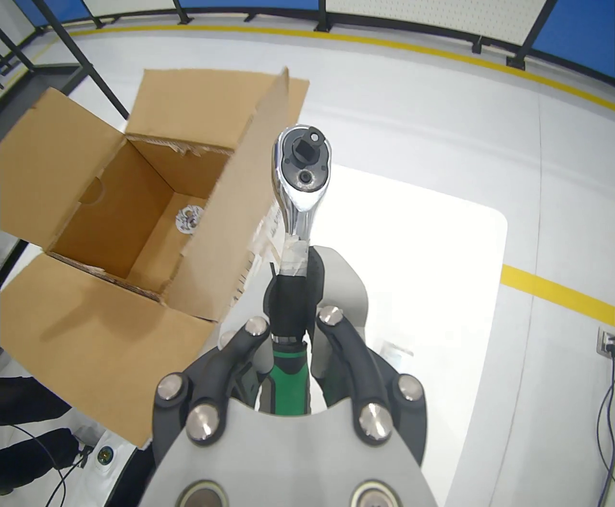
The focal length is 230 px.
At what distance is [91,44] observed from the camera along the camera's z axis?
2084 mm

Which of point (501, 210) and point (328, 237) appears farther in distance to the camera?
point (501, 210)

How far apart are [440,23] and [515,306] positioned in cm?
201.7

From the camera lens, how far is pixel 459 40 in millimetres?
1626

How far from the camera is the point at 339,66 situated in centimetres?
164.7

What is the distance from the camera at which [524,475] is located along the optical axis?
0.694m

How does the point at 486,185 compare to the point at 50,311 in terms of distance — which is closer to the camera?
the point at 50,311

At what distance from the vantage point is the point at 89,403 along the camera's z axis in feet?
0.672

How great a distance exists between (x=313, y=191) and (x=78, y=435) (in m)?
1.391

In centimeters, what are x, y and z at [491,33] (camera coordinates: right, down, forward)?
(133.1, -158.6, 146.2)

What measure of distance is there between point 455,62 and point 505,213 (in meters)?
1.302

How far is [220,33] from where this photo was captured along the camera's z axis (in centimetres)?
192.4

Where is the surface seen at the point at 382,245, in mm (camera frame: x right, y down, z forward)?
(147, -16, 438)

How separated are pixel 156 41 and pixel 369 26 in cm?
191.4

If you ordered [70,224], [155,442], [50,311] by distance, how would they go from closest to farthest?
[155,442] → [50,311] → [70,224]

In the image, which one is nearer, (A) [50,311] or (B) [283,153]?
(B) [283,153]

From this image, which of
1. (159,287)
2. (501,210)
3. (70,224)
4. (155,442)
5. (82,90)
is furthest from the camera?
(82,90)

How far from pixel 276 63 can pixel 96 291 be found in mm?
2093

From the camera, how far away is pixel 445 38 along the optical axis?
1.659 meters

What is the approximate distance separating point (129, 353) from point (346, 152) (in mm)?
1368

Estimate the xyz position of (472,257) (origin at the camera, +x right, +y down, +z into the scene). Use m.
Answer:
(0.304, 0.005, 0.414)

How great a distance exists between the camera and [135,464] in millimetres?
606

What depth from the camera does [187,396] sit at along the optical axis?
0.069 meters
